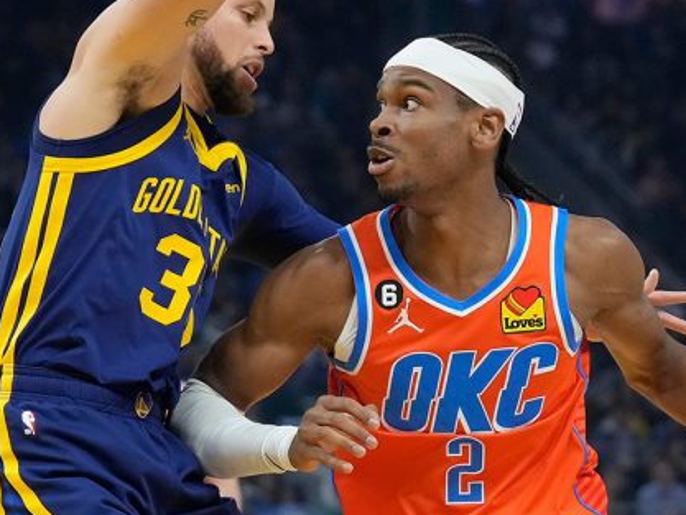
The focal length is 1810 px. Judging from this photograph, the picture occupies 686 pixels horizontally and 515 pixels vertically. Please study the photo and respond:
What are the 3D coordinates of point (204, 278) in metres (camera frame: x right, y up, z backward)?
(-0.32, -0.05, -4.16)

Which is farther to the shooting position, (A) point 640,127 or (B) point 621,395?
(A) point 640,127

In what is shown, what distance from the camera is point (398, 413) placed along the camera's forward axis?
4.44 meters

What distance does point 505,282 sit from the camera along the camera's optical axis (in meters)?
4.48

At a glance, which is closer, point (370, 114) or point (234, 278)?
point (234, 278)

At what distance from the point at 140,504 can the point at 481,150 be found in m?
1.33

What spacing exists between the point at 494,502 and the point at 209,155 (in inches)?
42.8

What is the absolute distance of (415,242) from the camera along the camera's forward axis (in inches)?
181

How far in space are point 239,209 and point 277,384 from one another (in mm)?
453

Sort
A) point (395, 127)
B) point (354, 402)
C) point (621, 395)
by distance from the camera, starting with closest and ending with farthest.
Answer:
point (354, 402), point (395, 127), point (621, 395)

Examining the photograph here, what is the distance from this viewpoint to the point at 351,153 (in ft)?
64.1

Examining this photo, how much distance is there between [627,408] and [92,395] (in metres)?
12.1

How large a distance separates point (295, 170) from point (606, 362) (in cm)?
421

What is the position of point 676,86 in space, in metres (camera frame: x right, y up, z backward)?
(3.99, 2.04, -21.74)

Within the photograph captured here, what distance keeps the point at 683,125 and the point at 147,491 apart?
58.6 feet

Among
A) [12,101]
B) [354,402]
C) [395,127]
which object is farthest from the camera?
[12,101]

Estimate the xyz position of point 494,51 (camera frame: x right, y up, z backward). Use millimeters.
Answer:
(393, 533, -4719)

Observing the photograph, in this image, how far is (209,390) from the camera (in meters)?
4.41

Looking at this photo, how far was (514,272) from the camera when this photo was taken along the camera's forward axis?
4497mm

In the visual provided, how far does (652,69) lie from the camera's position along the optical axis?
72.3 ft

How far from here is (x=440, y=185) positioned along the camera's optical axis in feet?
14.9

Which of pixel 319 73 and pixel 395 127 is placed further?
pixel 319 73

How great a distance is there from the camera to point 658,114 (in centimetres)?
2142
